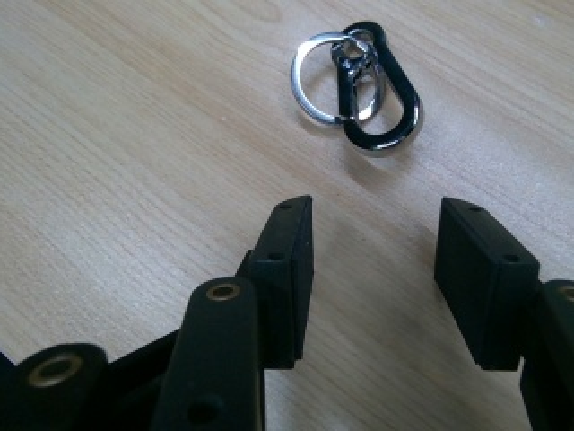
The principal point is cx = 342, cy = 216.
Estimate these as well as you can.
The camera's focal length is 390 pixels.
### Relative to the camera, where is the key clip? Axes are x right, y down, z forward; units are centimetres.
(0.7, -4.8, 11.9)

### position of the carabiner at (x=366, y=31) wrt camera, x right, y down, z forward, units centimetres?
(0.8, -5.8, 12.1)

